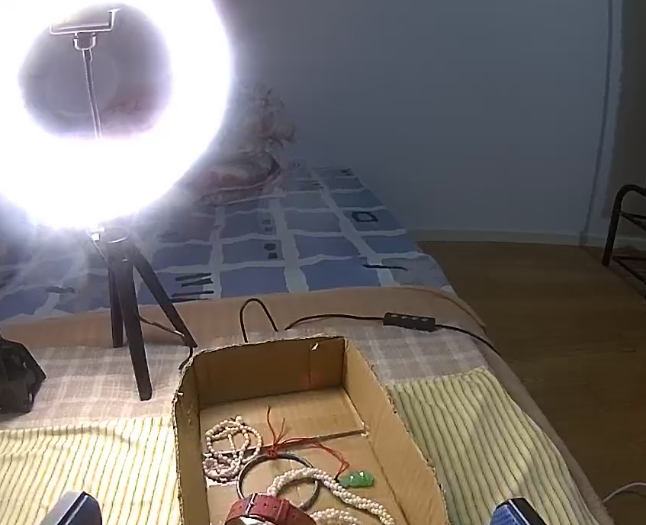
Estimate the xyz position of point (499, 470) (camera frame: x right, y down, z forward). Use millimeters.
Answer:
(165, 181, 376)

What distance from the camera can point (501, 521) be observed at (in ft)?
0.30

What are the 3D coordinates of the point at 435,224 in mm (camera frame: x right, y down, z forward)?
(466, -167, 1931)

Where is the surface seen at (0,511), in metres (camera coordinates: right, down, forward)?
(-0.300, 0.216, 0.313)

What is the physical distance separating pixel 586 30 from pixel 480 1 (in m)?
0.52

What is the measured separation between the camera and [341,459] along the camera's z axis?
39.0 centimetres

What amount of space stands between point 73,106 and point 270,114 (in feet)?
2.65

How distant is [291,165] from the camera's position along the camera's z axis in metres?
1.71

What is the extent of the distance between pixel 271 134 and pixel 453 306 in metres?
0.72

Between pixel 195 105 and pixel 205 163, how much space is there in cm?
80.8

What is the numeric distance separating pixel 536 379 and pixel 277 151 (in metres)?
0.89

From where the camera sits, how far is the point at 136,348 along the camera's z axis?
493 mm

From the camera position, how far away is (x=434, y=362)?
54.4 centimetres

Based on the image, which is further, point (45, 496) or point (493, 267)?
point (493, 267)

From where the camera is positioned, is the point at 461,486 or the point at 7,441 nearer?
the point at 461,486

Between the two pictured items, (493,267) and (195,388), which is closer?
(195,388)

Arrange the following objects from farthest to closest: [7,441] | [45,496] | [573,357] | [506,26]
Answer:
[506,26], [573,357], [7,441], [45,496]

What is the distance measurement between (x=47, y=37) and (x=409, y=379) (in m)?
0.54

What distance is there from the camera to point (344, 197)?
1.34 metres

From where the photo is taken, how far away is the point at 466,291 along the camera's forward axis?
1524 mm

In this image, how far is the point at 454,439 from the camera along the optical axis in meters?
0.41

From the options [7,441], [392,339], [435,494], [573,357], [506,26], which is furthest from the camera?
[506,26]

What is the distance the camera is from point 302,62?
63.46 inches
